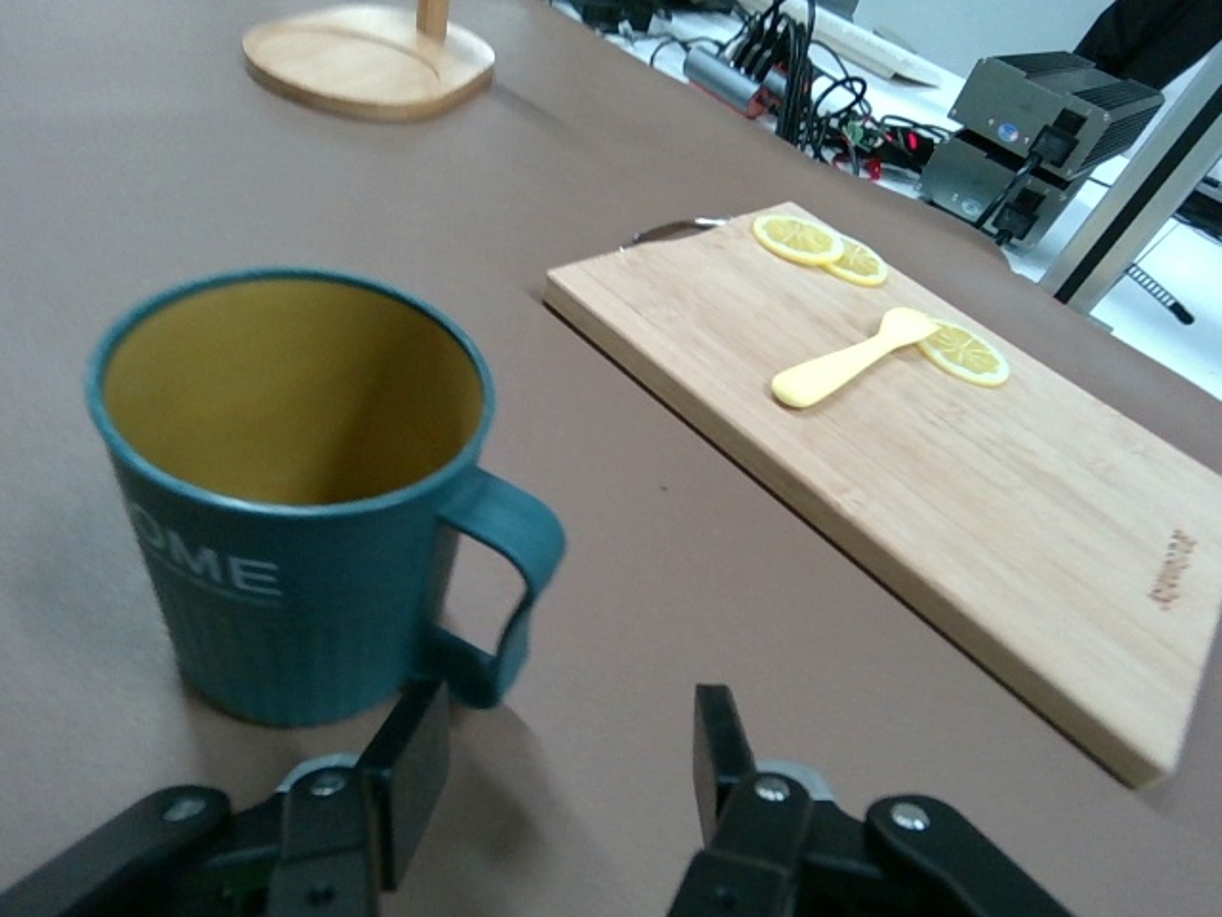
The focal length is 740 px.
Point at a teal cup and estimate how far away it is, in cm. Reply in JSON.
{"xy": [294, 419], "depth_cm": 21.2}
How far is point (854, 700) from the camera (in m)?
0.259
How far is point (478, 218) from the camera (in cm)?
42.4
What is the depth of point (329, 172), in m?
0.417
